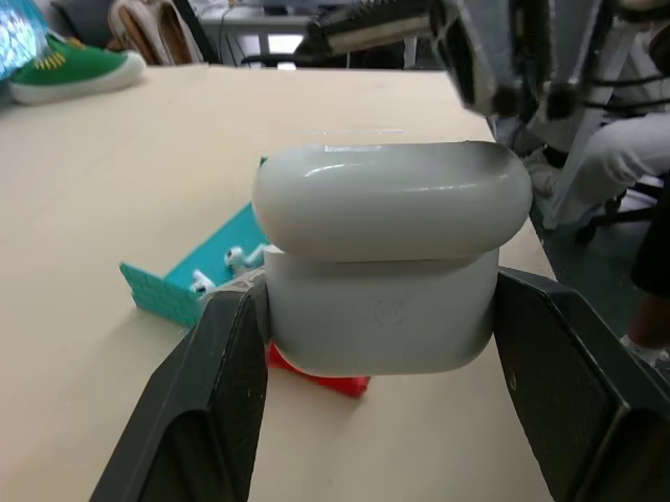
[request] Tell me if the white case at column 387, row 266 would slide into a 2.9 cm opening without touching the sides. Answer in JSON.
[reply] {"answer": false}
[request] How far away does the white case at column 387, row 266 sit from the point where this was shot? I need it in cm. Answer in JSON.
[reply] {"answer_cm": 8.3}
